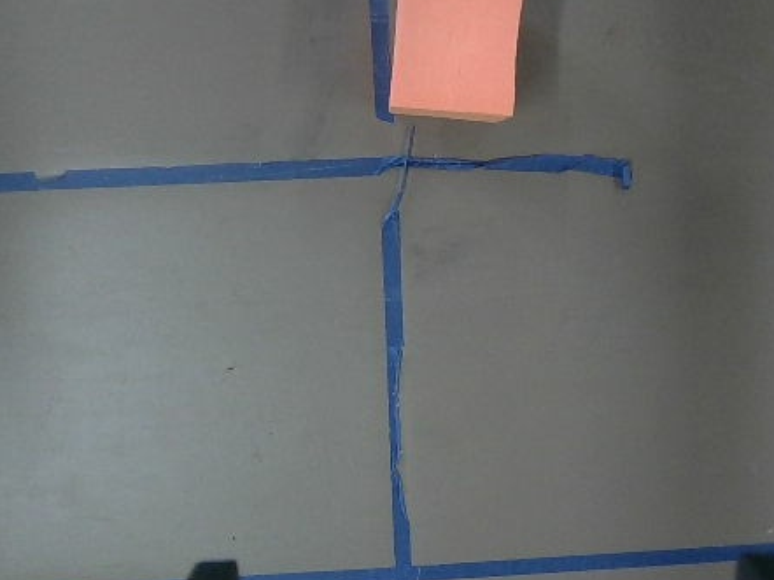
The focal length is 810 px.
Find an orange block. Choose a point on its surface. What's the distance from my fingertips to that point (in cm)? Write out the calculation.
Where the fingertips would meet: at (482, 576), depth ~ 16.0 cm
Orange block: at (456, 21), depth ~ 37.9 cm
Forward = object depth - fingertip depth = 37.9 - 16.0 = 21.9 cm
Right of the fingertips ~ 0.4 cm
Down from the fingertips ~ -18.0 cm
Total distance = sqrt(forward**2 + right**2 + down**2) = sqrt(21.9**2 + 0.4**2 + (-18.0)**2) = 28.4 cm
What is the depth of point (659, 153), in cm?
45.2
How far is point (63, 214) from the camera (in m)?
0.440
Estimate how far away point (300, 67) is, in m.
0.436
